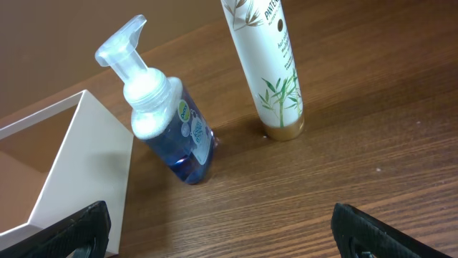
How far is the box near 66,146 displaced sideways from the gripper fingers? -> 16.8 cm to the left.
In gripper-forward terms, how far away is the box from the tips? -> Roughly 13.7 cm.
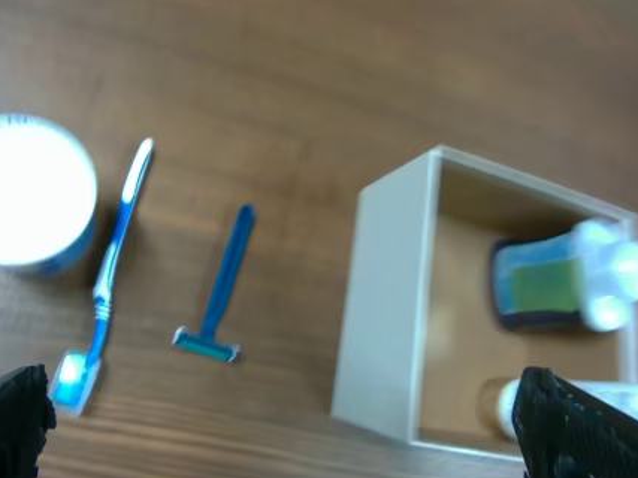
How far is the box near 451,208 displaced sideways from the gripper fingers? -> 14.3 cm to the right.
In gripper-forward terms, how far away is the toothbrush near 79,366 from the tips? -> Roughly 16.3 cm.
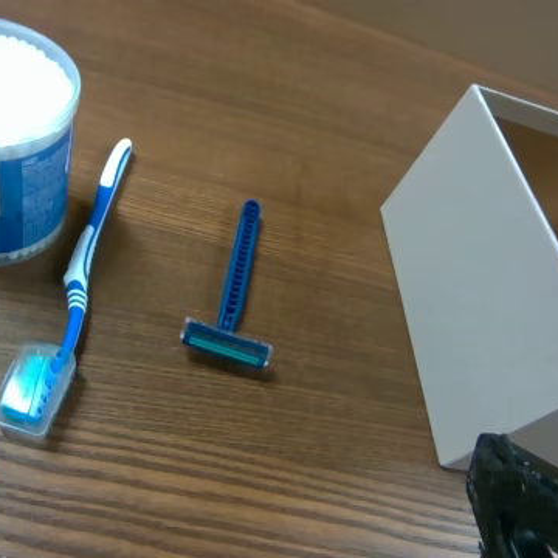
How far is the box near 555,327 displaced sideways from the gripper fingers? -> 12.7 cm to the right.
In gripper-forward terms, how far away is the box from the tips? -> Roughly 9.7 cm.
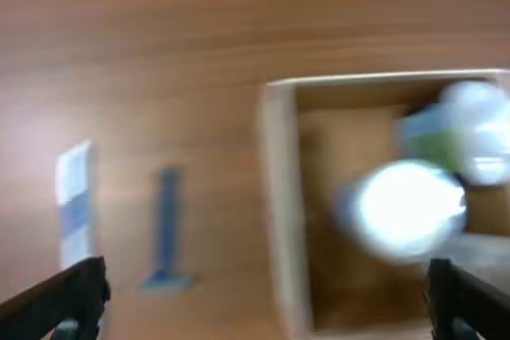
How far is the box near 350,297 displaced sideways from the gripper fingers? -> 8.2 cm to the right.
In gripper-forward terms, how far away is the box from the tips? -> Roughly 16.4 cm.
